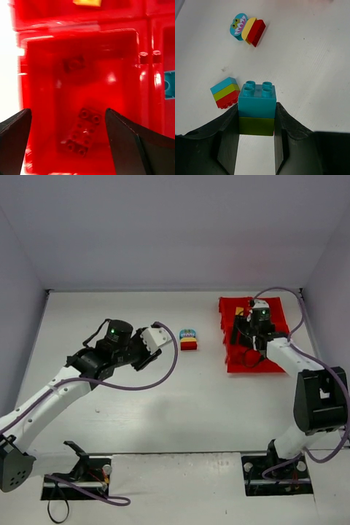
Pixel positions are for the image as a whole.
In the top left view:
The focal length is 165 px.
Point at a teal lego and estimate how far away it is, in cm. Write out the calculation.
Location: (171, 85)
Opposite edges: (170, 70), (173, 99)
Apparent size = sqrt((173 - 170)^2 + (99 - 70)^2) = 29 px
Physical size ≈ 3.2 cm
Distance = focal length * physical size / apparent size = 165 * 3.2 / 29 = 18.2 cm
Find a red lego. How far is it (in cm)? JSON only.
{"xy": [82, 131], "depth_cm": 21.3}
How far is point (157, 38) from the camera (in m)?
0.135
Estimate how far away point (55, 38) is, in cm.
15.1
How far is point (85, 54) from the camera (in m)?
0.210
